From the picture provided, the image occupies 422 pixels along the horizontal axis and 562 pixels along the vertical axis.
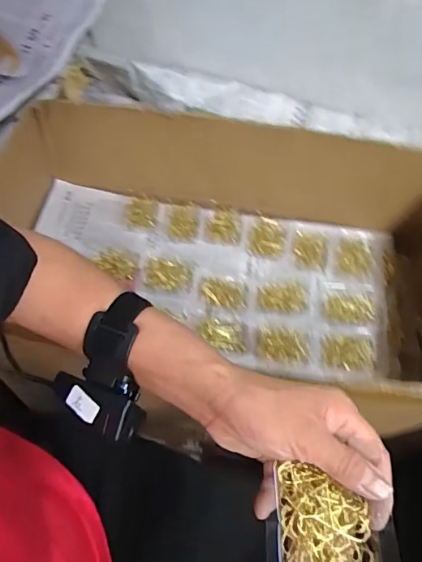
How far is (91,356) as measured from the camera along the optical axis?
0.32 m

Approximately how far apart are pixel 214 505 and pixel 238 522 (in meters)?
0.04

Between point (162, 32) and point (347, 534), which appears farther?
point (162, 32)

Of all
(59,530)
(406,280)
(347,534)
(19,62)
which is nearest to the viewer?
(347,534)

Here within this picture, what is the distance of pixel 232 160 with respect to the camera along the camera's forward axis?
67.4cm

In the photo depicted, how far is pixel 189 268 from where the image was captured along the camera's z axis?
0.68 metres

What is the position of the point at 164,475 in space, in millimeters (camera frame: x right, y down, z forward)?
(-66, 267, 623)

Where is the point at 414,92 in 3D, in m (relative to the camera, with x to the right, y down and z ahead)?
(0.291, -0.273, 0.696)

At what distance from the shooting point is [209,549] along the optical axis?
57.5 cm

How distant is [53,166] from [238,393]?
0.58m

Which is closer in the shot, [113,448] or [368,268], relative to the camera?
[113,448]

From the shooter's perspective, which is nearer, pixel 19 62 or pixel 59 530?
pixel 59 530

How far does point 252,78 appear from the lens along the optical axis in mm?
738

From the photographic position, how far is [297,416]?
0.931 ft

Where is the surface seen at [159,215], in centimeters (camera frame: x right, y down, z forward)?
(-8.5, -10.5, 73.7)

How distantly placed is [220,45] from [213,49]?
0.65 inches

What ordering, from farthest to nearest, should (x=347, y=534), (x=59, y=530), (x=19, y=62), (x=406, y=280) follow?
(x=406, y=280) > (x=19, y=62) > (x=59, y=530) > (x=347, y=534)

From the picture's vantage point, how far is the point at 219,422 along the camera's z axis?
0.30m

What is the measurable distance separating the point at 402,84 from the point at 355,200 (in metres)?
0.18

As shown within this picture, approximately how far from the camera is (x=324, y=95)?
0.73 m

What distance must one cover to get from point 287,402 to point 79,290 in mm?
164

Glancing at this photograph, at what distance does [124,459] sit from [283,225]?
0.43m

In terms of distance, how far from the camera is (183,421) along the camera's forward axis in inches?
25.59
